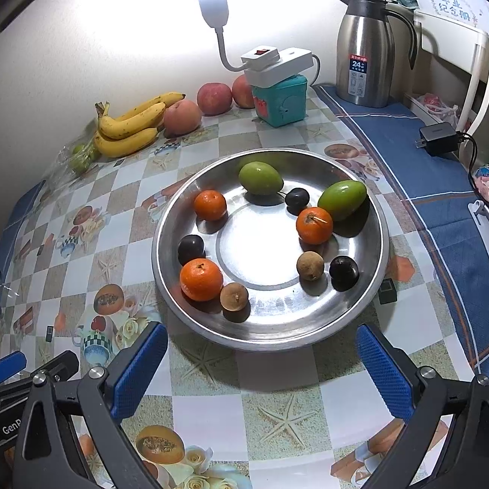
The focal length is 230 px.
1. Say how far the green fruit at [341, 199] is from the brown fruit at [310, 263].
75 mm.
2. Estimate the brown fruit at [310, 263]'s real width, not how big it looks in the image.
25 mm.
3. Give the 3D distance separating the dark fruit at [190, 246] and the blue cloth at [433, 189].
333 mm.
